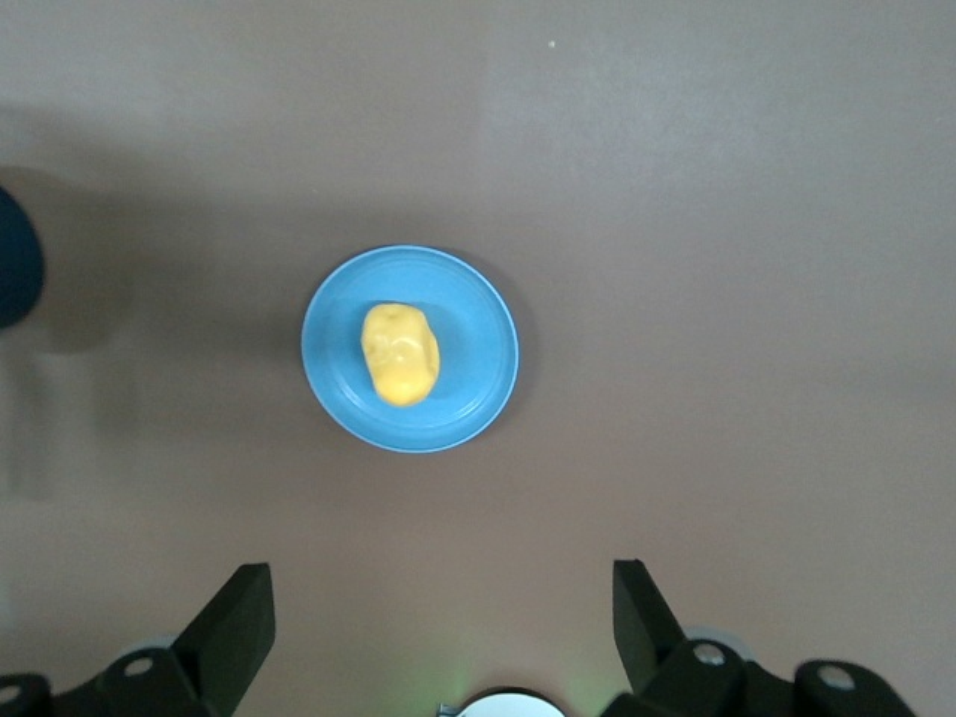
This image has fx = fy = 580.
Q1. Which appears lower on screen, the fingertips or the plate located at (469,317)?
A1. the fingertips

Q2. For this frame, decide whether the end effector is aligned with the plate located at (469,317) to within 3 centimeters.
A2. no

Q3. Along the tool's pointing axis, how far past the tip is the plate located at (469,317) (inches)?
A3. around 14.7 inches

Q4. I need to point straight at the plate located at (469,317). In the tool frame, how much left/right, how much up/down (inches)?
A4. right by 0.1 inches / up by 2.2 inches

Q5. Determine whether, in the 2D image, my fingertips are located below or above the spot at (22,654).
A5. above

